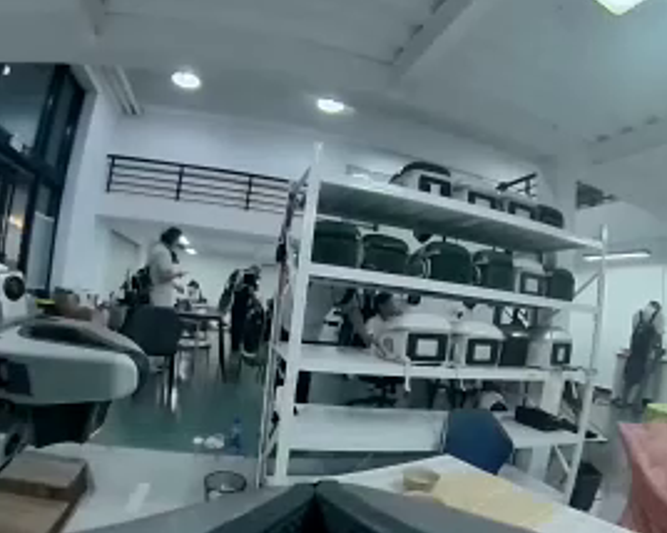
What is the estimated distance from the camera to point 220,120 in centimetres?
719.9

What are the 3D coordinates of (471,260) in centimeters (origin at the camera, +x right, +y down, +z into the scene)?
(78.5, -4.2, 207.2)

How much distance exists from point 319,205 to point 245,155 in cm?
566.4

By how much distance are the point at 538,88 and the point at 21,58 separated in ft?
11.35

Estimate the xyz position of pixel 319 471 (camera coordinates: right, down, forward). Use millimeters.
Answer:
(-83, 1324, 2205)

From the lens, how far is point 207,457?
6.489ft

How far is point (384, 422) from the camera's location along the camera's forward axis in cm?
206.1

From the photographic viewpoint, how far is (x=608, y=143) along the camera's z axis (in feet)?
8.96

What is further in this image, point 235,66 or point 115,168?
point 115,168

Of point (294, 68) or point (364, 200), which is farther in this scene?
point (294, 68)

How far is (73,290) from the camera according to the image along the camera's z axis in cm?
587.2

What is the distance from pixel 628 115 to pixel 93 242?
8076mm

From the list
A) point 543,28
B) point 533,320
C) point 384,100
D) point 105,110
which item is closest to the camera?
point 543,28

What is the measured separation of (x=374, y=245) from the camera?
6.591 feet

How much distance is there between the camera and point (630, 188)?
3142 mm

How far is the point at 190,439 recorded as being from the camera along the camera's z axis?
2.15 metres

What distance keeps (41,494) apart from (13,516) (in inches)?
8.61

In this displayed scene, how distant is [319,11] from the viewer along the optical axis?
1.95 m

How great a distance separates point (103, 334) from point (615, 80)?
301.7 centimetres

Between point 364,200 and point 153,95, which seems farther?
point 153,95

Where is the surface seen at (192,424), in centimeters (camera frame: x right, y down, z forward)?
(-100.6, 112.2, 242.8)

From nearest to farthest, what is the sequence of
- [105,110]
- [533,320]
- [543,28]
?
[543,28] < [533,320] < [105,110]

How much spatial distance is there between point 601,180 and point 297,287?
10.212ft
